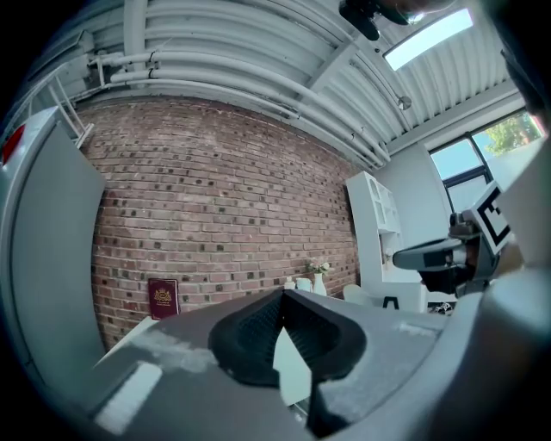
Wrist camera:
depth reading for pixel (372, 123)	56.6 in
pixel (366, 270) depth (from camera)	43.0 in
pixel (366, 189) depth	45.9 in
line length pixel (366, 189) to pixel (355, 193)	5.3 in
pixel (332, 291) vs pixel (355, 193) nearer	pixel (332, 291)
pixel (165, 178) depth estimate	25.3 in
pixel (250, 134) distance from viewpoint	40.0 in
